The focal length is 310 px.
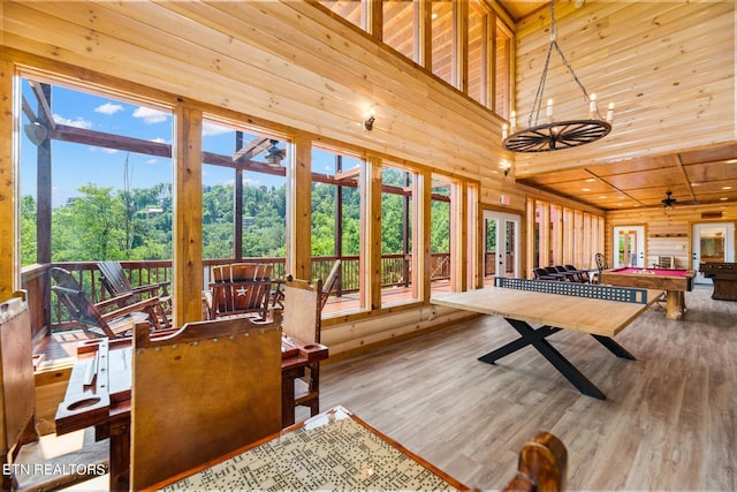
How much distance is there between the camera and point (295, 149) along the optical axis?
3.34 meters

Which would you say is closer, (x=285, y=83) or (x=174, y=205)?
(x=174, y=205)

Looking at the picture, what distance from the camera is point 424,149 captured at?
4.68 meters

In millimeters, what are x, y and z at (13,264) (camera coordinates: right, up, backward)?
(-2372, -123, -2043)

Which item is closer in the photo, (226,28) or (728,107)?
(226,28)

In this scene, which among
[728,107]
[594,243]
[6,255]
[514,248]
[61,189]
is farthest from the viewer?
[594,243]

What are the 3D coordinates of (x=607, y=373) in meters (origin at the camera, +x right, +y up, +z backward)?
(2.54, -1.36, -3.26)

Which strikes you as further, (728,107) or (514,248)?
(514,248)

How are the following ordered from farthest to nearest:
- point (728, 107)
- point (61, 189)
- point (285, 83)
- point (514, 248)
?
1. point (514, 248)
2. point (728, 107)
3. point (285, 83)
4. point (61, 189)

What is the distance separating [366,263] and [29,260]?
3.08 metres

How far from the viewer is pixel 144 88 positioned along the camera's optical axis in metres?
2.46

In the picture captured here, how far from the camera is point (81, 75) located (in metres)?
2.22

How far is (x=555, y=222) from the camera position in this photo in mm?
8945

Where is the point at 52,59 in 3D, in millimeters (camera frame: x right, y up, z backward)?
(-2200, 1298, -2129)

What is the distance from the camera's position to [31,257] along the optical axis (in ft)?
7.67

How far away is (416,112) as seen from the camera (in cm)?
456

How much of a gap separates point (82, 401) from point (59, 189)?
2336 mm

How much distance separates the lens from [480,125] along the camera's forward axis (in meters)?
5.85

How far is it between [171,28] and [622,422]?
4845 mm

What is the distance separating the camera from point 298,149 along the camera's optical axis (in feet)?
11.0

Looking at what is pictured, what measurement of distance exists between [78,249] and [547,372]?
15.6ft

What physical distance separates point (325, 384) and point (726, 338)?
583cm

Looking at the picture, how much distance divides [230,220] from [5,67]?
93.0 inches
